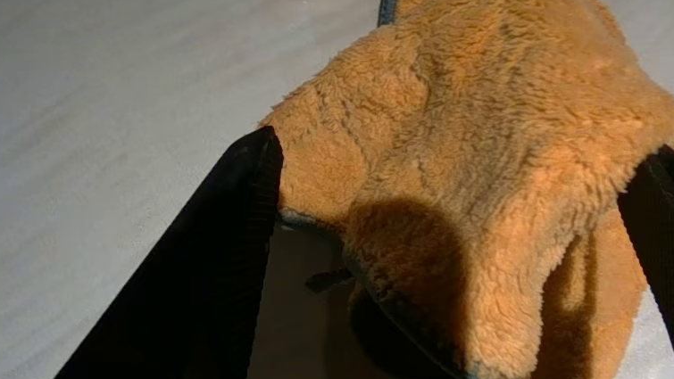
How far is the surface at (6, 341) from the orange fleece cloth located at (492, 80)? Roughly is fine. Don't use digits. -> Eighteen centimetres.
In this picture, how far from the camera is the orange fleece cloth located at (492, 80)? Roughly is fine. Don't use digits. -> Eleven centimetres.
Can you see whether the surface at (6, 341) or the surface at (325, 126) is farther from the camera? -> The surface at (6, 341).
